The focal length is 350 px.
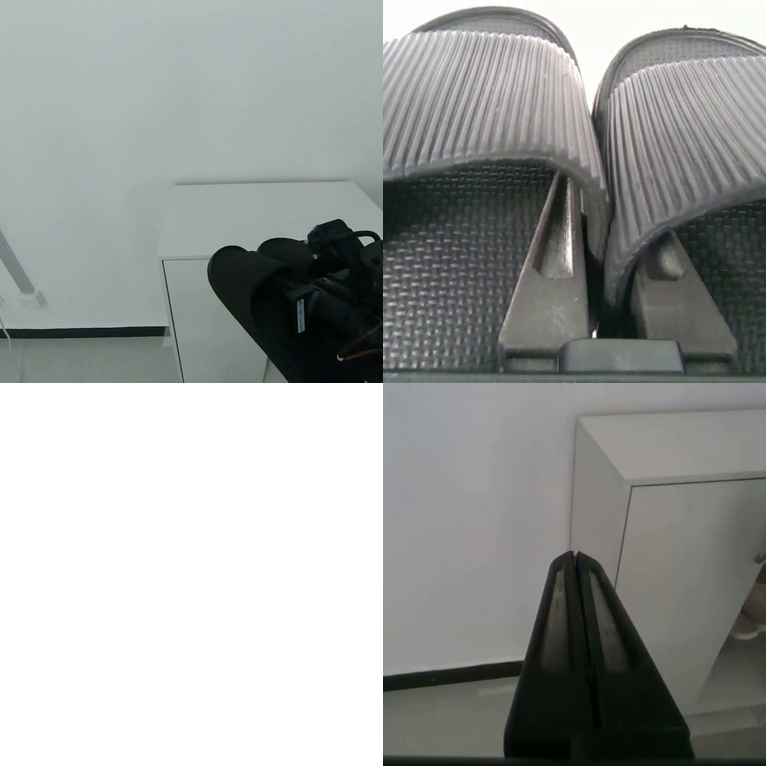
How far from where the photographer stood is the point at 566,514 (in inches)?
31.48

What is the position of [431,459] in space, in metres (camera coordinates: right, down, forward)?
(-0.279, -0.223, 0.655)

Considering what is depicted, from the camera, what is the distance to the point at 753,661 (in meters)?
1.03

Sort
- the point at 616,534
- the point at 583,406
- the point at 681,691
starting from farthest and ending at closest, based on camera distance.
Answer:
1. the point at 681,691
2. the point at 583,406
3. the point at 616,534

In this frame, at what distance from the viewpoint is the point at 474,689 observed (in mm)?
1055

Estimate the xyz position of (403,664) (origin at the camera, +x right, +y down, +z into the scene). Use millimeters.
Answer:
(-501, 264, 974)

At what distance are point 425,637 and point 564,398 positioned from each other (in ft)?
2.30

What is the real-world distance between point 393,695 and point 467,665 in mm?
241

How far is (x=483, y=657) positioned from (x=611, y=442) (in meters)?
0.74

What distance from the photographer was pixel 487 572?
2.772ft

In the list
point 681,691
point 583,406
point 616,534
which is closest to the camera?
point 616,534

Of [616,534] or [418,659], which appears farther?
[418,659]

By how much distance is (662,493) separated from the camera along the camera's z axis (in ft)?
1.60

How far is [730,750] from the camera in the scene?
0.98 m

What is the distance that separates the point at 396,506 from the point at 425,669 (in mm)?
537

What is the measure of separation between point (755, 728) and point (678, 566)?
0.74 metres

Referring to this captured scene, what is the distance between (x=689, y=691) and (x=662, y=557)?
1.480 ft

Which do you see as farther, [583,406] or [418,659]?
[418,659]

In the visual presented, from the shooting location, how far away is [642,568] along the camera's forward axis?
0.57 m

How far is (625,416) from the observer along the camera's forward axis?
0.67 meters

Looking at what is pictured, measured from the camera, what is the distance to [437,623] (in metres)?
0.91

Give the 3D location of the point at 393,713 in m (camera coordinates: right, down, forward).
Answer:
(-0.533, 0.409, 0.970)

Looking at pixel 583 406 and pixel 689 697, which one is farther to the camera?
pixel 689 697
